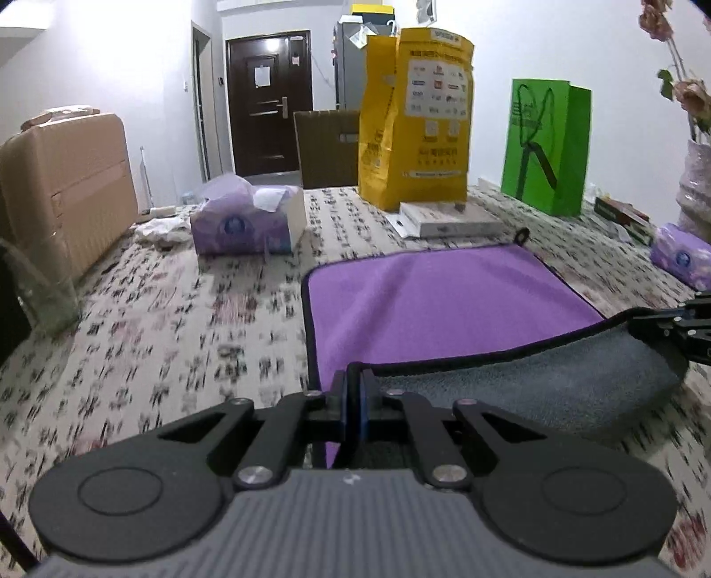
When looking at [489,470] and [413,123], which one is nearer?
[489,470]

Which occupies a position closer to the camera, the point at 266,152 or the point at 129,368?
the point at 129,368

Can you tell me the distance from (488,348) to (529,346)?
0.107 ft

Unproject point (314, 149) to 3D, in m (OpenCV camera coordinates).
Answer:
(-0.141, -0.536, 1.114)

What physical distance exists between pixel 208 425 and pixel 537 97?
710 millimetres

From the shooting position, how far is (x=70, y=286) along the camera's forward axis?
27.1cm

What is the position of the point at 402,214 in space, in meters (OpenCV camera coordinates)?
(0.072, -0.121, 0.475)

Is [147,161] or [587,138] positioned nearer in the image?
[587,138]

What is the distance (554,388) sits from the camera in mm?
191

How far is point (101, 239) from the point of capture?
0.401 m

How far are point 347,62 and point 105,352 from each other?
10.017 ft

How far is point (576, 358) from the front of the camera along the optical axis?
8.40 inches

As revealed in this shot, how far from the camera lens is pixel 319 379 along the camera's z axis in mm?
216

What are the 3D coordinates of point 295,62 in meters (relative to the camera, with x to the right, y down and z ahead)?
(-0.772, -3.125, 3.559)

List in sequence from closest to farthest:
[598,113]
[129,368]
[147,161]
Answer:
[129,368] < [598,113] < [147,161]

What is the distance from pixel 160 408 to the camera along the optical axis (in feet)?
0.637

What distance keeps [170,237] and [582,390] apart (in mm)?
511

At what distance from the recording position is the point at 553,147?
491 millimetres

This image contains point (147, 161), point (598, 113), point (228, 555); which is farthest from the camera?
point (147, 161)

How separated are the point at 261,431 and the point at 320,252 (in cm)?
33.5

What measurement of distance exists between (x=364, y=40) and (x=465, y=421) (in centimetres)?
317.9

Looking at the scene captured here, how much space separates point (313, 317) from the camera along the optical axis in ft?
0.906

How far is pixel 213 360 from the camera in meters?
0.237
